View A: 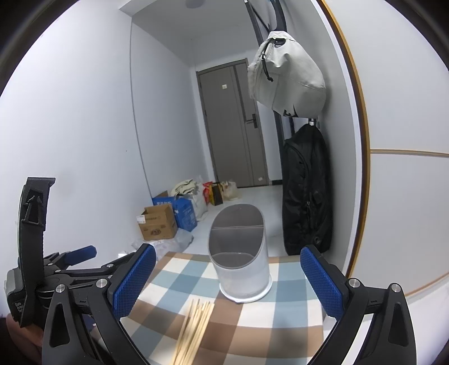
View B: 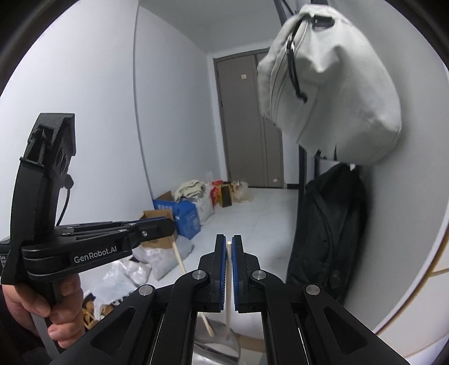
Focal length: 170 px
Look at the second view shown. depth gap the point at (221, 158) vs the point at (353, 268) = 2228 millimeters
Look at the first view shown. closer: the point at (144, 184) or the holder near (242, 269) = The holder near (242, 269)
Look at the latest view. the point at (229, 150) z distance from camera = 2488 millimeters
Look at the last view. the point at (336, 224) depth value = 262 millimeters
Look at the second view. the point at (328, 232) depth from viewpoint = 263 millimeters
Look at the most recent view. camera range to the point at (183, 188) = 1464 millimeters
